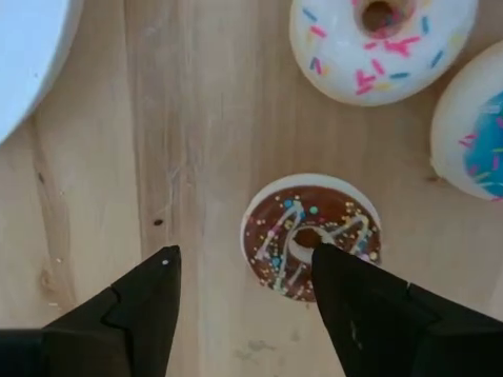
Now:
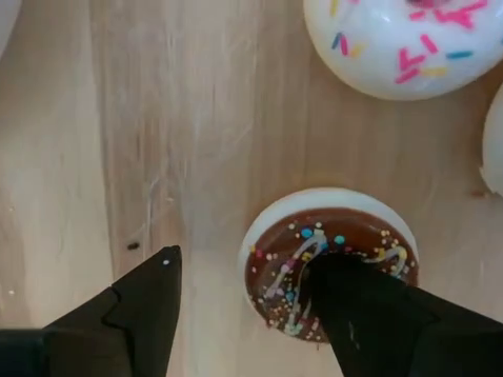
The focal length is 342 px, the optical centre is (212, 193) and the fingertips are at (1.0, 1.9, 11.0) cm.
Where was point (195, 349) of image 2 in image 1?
[205, 303]
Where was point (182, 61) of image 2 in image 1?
[197, 74]
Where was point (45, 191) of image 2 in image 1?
[89, 178]
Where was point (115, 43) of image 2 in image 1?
[145, 61]
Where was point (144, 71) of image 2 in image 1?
[168, 82]
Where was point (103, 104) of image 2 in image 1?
[136, 108]
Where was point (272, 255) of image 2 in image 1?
[261, 221]
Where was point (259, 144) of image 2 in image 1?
[258, 140]
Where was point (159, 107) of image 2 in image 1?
[179, 111]
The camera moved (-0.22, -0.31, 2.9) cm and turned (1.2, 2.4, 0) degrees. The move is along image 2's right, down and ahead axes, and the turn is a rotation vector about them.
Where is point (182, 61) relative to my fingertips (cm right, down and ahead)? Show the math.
Same point in image 1: (197, 74)
Lens distortion: small
Without the rotation = (197, 74) rotated by (-1.2, -2.4, 0) degrees = (183, 82)
Parallax in y = 82 - 61 = 21 px
Pixels from centre = 82 - 193 = -111 px
Depth = (focal length * move down - pixels from centre * move ahead) / parallax = (342 * (-0.31) - (-111) * 2.9) / 21 = (-106.02 - (-321.9)) / 21 = 215.88 / 21 = 10.3 cm
Right of the camera = (x - centre x) * depth / focal length = (182 - 212) * 10.3 / 342 = -0.9 cm
Down from the camera = (y - centre y) * depth / focal length = (61 - 193) * 10.3 / 342 = -4.0 cm
From the fingertips = (right, down, depth) - fingertips = (-0.9, -4.0, 10.3) - (1.0, 1.9, 11.0) = (-1.9, -5.9, -0.7) cm
Between the fingers? no
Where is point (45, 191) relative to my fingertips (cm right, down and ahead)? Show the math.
Same point in image 1: (89, 178)
Lens distortion: small
Without the rotation = (89, 178) rotated by (-1.2, -2.4, 0) degrees = (73, 185)
Parallax in x = 73 - 45 = 28 px
Pixels from centre = 73 - 212 = -139 px
Depth = (focal length * move right - pixels from centre * move ahead) / parallax = (342 * (-0.22) - (-139) * 2.9) / 28 = (-75.24 - (-403.1)) / 28 = 327.86 / 28 = 11.7 cm
Right of the camera = (x - centre x) * depth / focal length = (45 - 212) * 11.7 / 342 = -5.7 cm
Down from the camera = (y - centre y) * depth / focal length = (191 - 193) * 11.7 / 342 = -0.1 cm
From the fingertips = (right, down, depth) - fingertips = (-5.7, -0.1, 11.7) - (1.0, 1.9, 11.0) = (-6.7, -2.0, 0.7) cm
Between the fingers? no
